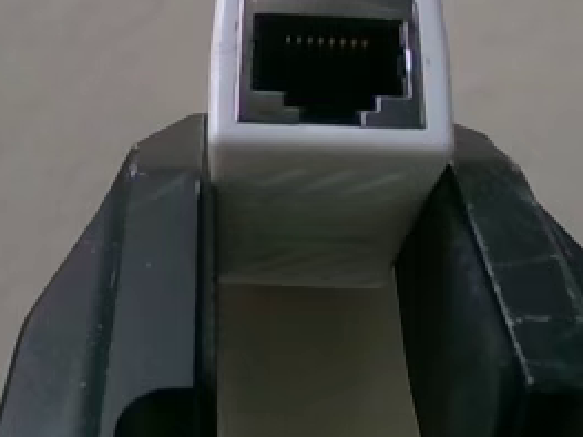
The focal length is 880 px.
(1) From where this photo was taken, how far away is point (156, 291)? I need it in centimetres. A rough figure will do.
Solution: 7
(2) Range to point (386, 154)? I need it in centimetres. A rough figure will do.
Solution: 8
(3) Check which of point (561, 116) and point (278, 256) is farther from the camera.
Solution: point (561, 116)
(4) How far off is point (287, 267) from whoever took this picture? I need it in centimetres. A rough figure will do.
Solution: 9
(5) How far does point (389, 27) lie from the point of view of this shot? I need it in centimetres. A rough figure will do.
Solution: 8
